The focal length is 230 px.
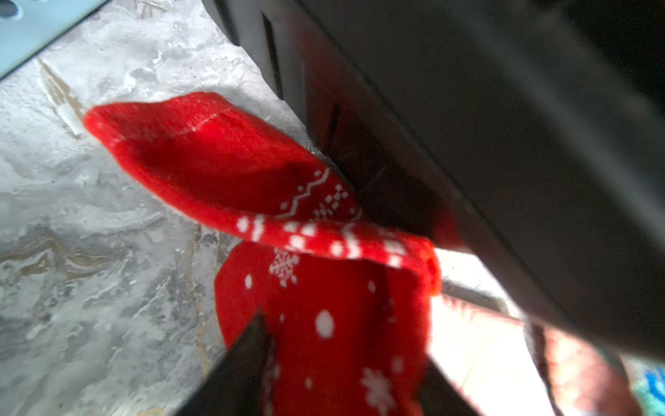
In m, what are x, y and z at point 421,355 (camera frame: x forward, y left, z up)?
(0.062, -0.025, -0.040)

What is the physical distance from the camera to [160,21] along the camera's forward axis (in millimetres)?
141

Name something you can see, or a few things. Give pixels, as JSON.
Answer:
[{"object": "red snowflake sock", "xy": [230, 169]}, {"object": "black toolbox", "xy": [504, 144]}]

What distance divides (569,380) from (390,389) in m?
0.12

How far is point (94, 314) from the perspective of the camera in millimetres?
112

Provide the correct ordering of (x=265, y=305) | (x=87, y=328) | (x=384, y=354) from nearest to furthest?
(x=384, y=354) → (x=265, y=305) → (x=87, y=328)

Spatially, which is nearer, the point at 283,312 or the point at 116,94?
the point at 283,312

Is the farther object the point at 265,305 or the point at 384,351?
the point at 265,305

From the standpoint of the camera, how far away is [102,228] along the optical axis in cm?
12.0

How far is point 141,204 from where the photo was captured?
12.4cm

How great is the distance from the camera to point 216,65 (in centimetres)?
14.0

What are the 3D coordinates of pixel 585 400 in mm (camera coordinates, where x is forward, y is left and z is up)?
(113, -125, -93)

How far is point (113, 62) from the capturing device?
0.13m

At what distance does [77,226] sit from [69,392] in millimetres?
72

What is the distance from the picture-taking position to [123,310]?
4.49 inches

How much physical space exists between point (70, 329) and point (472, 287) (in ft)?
0.68

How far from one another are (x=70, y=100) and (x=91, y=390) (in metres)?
0.14

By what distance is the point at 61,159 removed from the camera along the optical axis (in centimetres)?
12.3
